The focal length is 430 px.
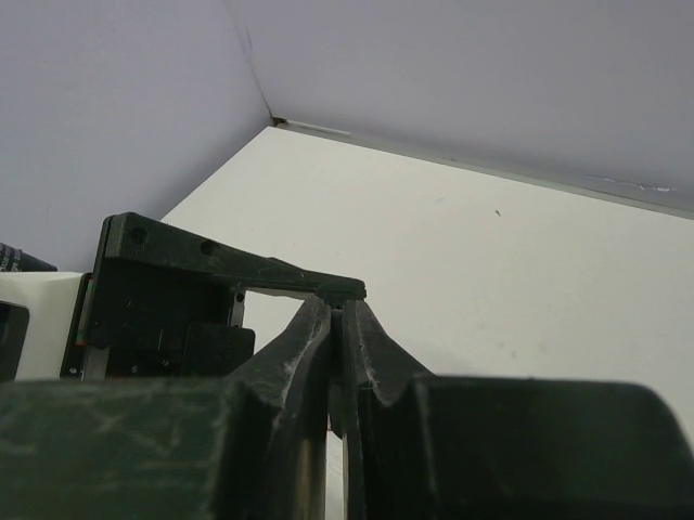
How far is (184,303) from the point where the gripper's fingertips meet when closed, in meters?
0.106

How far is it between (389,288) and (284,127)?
49.2 cm

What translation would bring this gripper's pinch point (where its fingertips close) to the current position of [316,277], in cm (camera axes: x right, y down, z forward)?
(-1.2, -0.8, 6.4)

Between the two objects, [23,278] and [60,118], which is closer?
[23,278]

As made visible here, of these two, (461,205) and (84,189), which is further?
(84,189)

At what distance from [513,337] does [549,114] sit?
0.300 m

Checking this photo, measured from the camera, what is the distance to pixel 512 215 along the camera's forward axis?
56.9 centimetres

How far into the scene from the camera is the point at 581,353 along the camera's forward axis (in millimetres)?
428

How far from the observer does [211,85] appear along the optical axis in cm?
78.4

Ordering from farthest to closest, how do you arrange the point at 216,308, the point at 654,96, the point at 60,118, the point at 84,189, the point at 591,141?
the point at 84,189 > the point at 60,118 > the point at 591,141 > the point at 654,96 > the point at 216,308

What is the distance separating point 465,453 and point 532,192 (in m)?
0.619

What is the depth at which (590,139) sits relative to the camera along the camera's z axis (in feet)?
1.772

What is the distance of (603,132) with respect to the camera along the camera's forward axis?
1.724 feet

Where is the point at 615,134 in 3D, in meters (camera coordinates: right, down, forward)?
(0.334, -0.150, 0.519)

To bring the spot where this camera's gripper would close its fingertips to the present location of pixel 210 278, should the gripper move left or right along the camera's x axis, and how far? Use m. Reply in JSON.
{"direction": "left", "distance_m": 0.065}

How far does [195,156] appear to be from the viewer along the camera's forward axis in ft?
2.649

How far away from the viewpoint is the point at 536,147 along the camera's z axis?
0.595 meters

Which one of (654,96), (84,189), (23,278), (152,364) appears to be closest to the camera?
(23,278)

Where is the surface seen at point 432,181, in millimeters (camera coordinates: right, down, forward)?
(134, -115, 650)

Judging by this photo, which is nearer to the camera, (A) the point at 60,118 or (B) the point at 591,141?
(B) the point at 591,141

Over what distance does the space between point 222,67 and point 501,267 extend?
24.38 inches

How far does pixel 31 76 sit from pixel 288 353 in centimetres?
68.1

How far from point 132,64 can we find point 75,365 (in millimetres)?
629

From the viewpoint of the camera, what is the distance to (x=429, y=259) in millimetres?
553

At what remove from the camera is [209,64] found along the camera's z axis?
2.515ft

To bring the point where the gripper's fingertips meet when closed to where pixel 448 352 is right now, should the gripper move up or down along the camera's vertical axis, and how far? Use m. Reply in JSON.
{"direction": "down", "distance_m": 0.086}

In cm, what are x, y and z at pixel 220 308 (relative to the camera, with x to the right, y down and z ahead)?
(-7.0, 2.9, 24.1)
